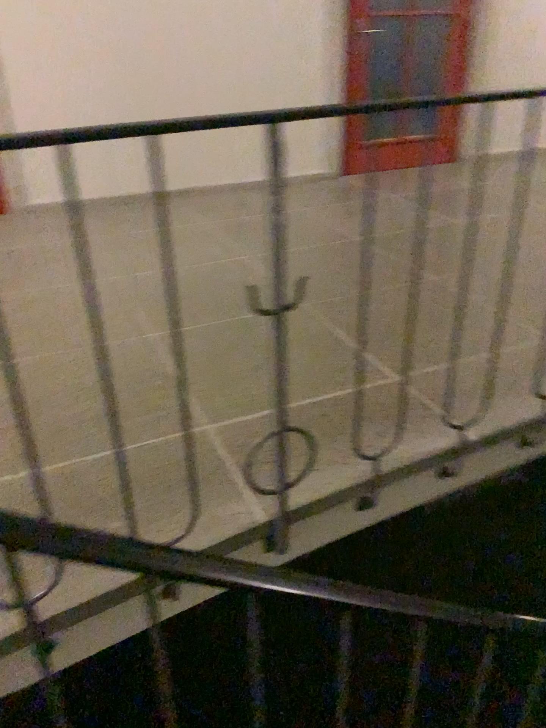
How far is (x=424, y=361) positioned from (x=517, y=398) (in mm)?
352

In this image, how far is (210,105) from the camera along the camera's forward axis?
3984 mm

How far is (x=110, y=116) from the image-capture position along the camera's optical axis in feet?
12.4

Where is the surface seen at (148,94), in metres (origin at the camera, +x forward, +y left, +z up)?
(3.82, 0.79, 1.66)

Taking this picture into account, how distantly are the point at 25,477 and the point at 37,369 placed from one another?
621 millimetres

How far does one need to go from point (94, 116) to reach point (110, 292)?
5.44ft

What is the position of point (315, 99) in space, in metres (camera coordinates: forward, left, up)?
(4.12, -0.30, 1.75)

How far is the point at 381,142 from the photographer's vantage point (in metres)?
4.55

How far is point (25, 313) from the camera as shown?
2656 mm

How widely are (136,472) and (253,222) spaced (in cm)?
226

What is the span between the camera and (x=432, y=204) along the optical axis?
151 inches

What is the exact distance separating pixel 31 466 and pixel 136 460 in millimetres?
317

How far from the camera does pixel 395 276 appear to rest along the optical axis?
2.85 metres

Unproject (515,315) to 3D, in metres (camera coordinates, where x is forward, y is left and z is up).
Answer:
(2.41, -0.97, 0.16)

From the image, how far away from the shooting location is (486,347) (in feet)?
7.15

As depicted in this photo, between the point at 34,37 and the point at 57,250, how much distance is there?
1.27 meters

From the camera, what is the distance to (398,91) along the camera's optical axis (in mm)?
4297

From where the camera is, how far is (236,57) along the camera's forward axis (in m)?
3.98
